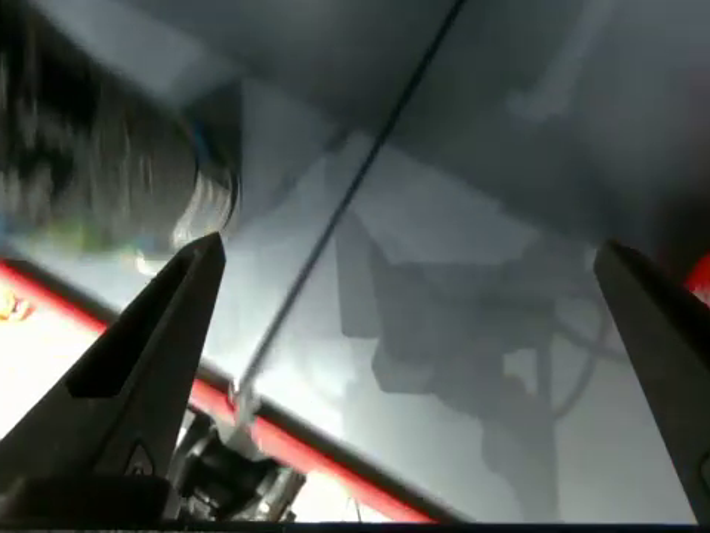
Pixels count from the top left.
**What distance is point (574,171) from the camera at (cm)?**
21.3

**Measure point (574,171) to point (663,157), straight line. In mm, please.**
40

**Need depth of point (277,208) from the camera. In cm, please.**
22.6

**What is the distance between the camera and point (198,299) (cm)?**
10.9

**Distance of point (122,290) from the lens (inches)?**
9.1

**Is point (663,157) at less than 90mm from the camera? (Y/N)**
N

